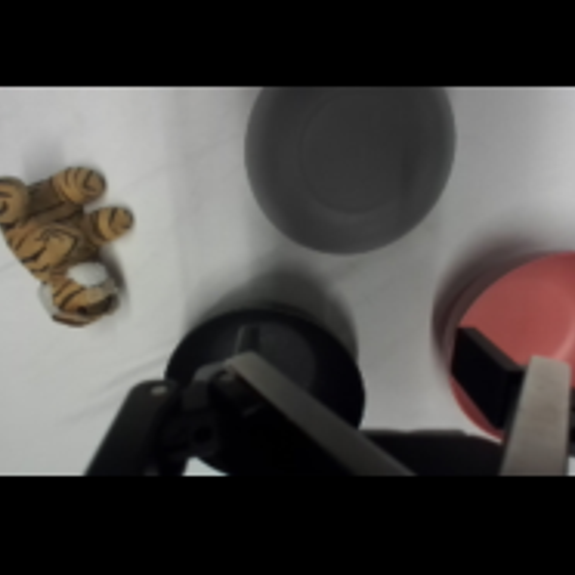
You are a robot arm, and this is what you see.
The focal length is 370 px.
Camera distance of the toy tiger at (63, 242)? 0.284 metres
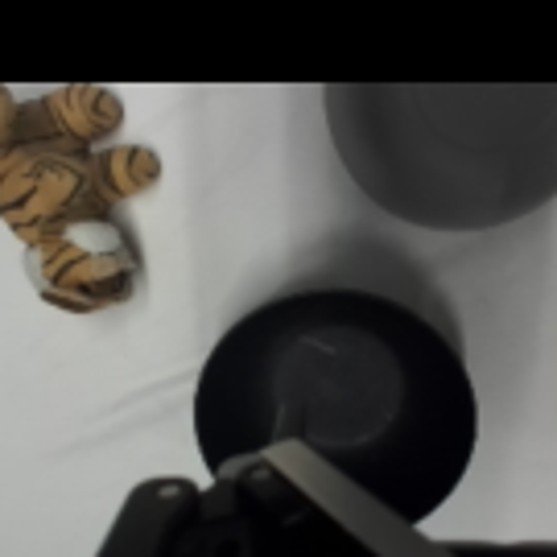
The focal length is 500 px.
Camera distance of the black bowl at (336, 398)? 0.356 metres
